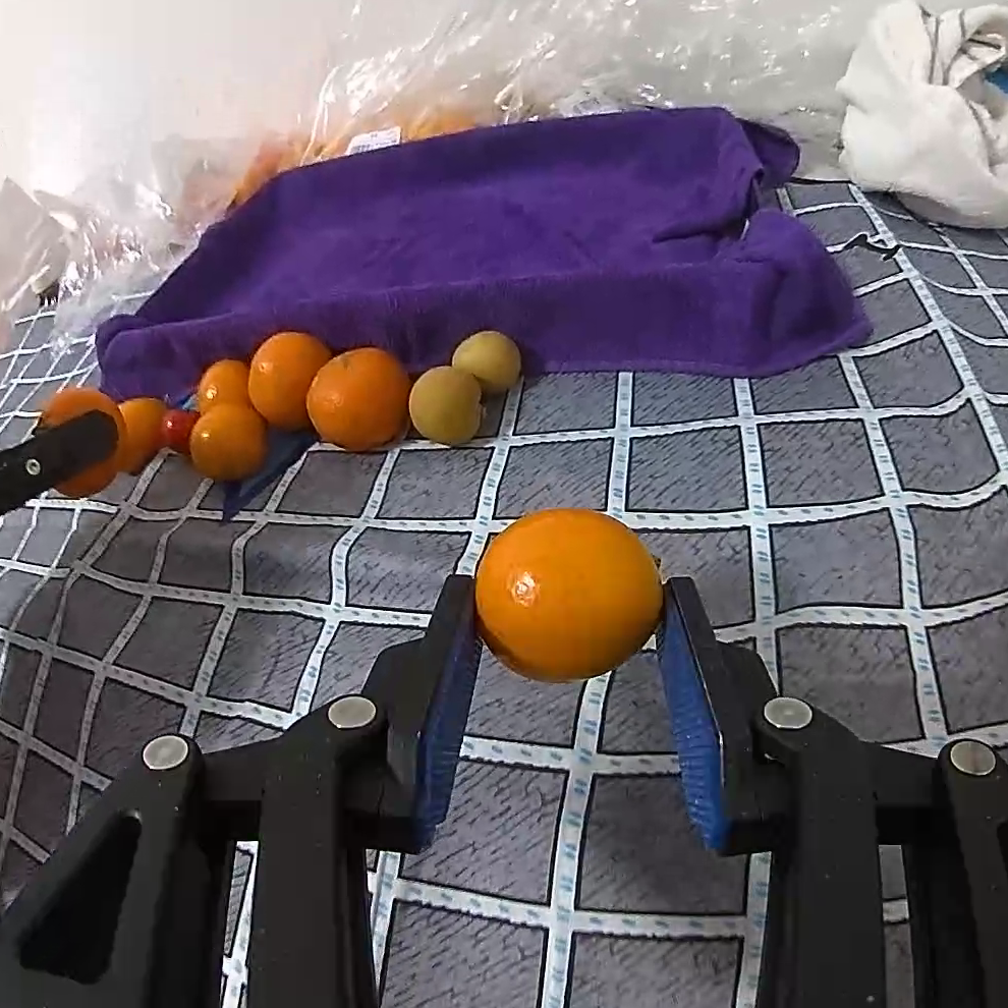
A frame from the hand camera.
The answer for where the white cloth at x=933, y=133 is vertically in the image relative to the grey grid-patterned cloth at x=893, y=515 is up.
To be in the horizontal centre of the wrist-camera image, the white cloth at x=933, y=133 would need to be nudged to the left.
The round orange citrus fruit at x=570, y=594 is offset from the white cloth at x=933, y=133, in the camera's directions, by 184 mm left, 178 mm down and 153 mm back.
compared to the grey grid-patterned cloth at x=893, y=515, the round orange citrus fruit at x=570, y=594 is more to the left in this shot.
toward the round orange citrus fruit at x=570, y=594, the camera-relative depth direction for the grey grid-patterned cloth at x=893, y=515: closer
